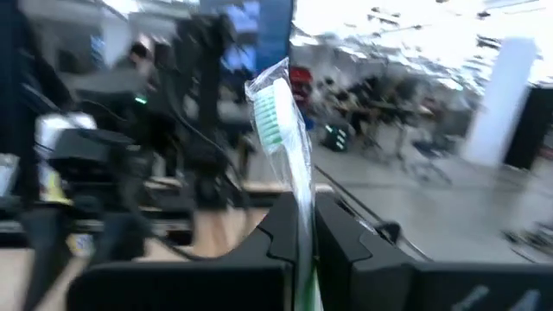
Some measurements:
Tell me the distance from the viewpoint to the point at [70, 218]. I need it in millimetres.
about 251 mm
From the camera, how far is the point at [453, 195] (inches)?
about 150.8 in
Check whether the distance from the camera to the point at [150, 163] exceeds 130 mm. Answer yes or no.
yes
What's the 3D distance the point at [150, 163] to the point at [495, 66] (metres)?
about 6.277 m
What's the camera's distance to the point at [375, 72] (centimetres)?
about 539.1 cm
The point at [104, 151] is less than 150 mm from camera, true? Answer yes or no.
no
